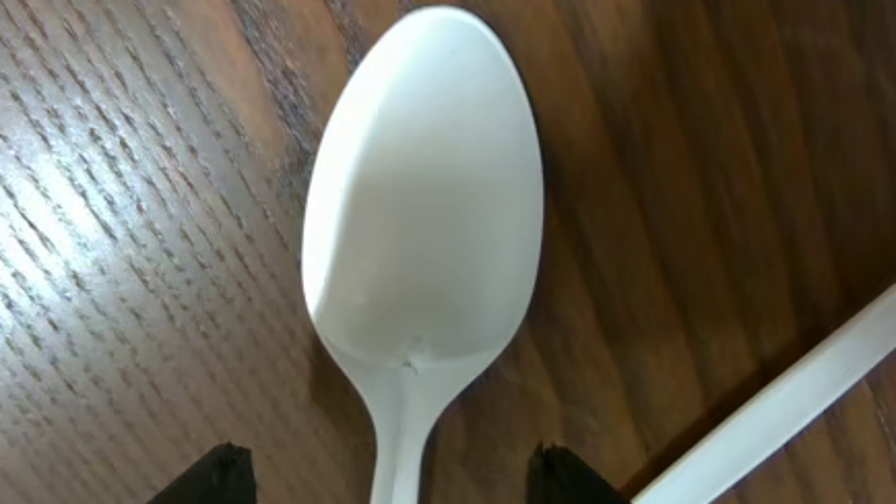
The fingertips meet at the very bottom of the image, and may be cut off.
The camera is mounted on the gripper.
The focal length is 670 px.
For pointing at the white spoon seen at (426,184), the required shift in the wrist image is up.
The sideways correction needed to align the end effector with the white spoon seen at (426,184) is eight millimetres right.
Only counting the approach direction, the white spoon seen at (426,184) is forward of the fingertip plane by twenty-nine millimetres.
